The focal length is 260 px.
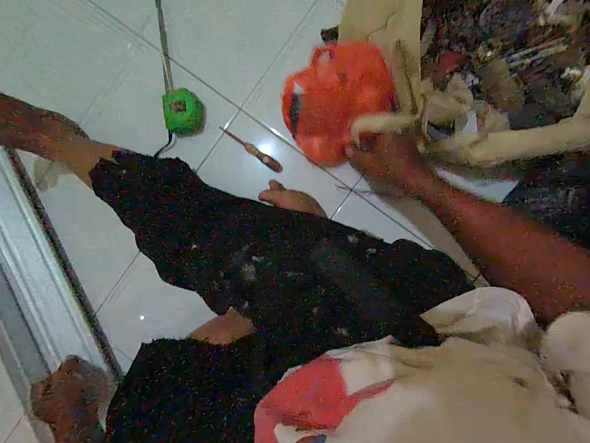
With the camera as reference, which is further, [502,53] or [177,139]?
[177,139]

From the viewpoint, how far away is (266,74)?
0.558 m

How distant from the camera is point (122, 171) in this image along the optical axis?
382 mm

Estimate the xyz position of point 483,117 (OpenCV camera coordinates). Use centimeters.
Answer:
(35.2, -19.5, 48.4)

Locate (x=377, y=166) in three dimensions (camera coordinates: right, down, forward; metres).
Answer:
(0.162, -0.107, 0.509)

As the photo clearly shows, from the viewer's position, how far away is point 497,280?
40.9 centimetres

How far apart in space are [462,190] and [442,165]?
0.179 feet

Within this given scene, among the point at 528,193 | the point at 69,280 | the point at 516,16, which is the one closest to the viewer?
the point at 528,193

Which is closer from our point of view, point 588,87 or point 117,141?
point 588,87

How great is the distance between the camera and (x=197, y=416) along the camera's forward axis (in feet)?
1.471

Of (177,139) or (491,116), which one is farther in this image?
(177,139)

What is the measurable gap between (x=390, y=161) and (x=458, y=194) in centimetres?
13.1

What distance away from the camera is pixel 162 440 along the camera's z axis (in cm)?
41.6

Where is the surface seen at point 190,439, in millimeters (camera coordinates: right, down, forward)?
(-176, 366, 434)

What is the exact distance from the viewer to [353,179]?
0.532 metres

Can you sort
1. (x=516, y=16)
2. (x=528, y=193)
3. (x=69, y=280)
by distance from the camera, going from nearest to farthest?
(x=528, y=193) < (x=516, y=16) < (x=69, y=280)

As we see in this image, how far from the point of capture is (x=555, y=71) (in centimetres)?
45.5

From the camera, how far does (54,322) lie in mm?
544

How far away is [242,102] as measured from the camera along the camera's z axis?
0.564 m

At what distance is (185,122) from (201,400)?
1.777 feet

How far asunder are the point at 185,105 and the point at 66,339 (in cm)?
55.9

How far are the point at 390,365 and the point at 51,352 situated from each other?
0.673m

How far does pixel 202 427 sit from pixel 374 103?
64.4cm
